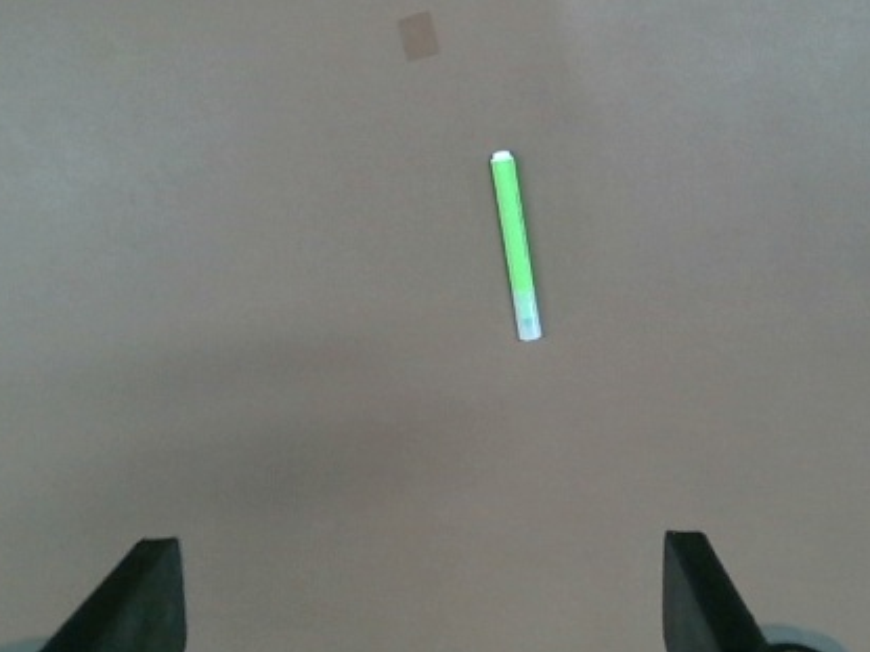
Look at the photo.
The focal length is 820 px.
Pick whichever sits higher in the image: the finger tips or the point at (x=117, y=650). the finger tips
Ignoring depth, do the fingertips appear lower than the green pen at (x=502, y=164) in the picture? yes
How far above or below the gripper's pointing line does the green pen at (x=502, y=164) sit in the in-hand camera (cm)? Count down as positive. -8.0
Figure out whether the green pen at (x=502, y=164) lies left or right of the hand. right
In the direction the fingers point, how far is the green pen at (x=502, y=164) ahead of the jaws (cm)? 40.3
